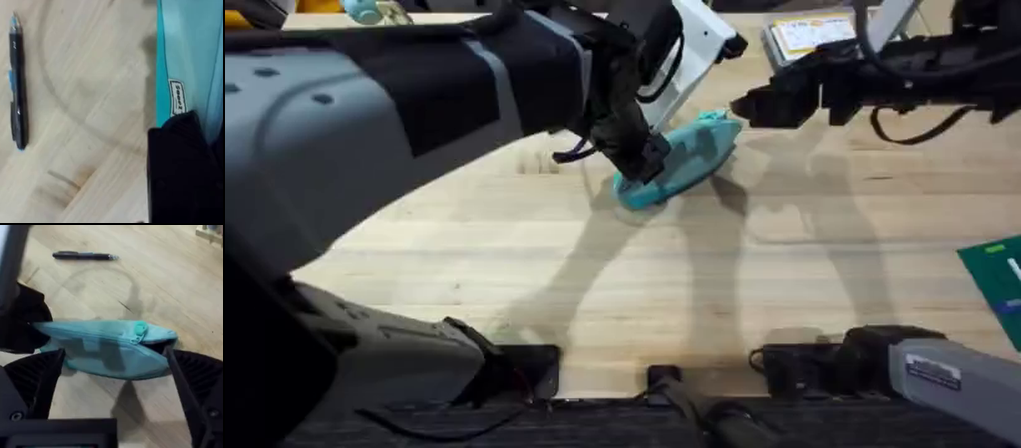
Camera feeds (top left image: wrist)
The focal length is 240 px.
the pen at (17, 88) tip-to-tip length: 15cm
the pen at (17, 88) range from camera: 26cm
